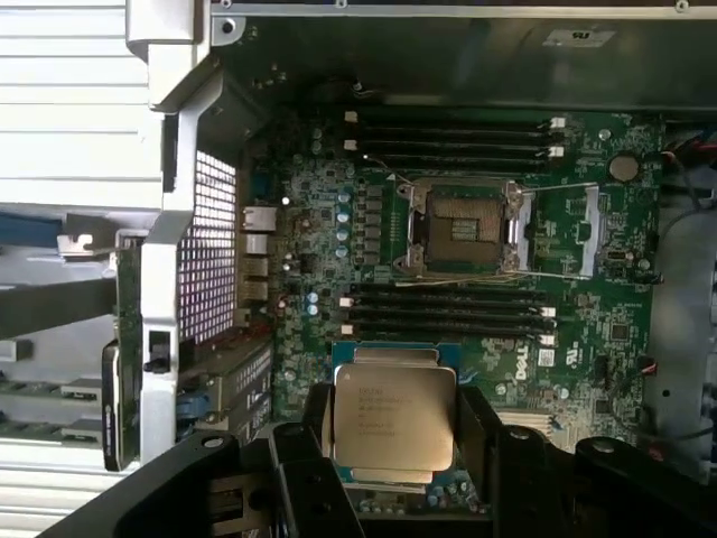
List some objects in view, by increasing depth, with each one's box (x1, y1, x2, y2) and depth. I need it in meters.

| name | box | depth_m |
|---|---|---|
| metal CPU socket | [334, 362, 456, 472] | 0.138 |
| green expansion card | [102, 236, 143, 471] | 0.298 |
| green computer motherboard | [251, 106, 663, 451] | 0.322 |
| black RAM slot | [356, 155, 549, 174] | 0.329 |
| black RAM slot | [358, 117, 550, 137] | 0.331 |
| black RAM slot | [362, 148, 549, 166] | 0.332 |
| black RAM slot | [358, 142, 549, 160] | 0.333 |
| metal CPU socket | [393, 177, 511, 278] | 0.336 |
| black RAM slot | [350, 282, 548, 300] | 0.338 |
| black RAM slot | [348, 307, 555, 332] | 0.339 |
| black RAM slot | [352, 319, 543, 338] | 0.341 |
| black RAM slot | [352, 295, 539, 315] | 0.341 |

